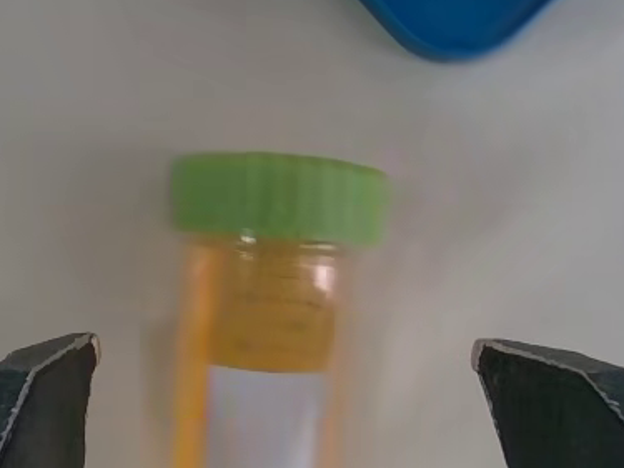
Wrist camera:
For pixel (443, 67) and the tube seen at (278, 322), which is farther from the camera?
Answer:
Pixel (443, 67).
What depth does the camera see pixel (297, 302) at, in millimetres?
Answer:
120 millimetres.
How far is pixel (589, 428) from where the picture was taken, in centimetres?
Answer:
7.6 centimetres.
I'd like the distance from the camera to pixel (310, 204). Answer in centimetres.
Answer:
11.3 centimetres.
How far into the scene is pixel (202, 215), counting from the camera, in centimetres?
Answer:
11.5 centimetres.
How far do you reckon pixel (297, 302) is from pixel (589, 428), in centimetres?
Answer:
5.6 centimetres.
